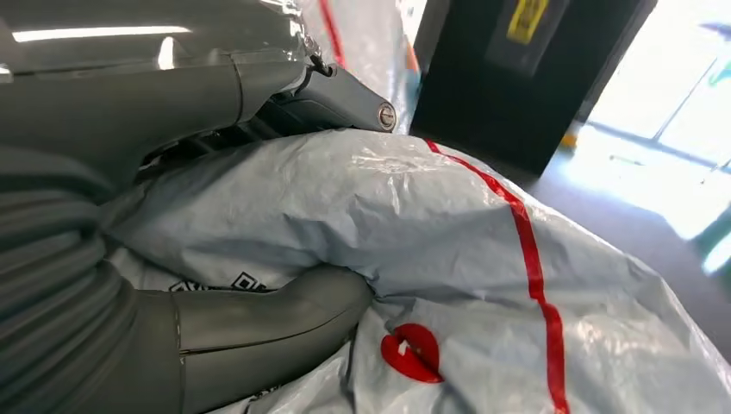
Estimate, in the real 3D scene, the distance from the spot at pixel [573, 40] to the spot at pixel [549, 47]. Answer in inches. 0.8 inches or so.
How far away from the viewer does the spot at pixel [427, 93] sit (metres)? It's about 0.411 metres away.
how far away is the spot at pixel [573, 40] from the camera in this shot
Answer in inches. 13.2 inches or so.
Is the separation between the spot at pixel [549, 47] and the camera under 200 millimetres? nope
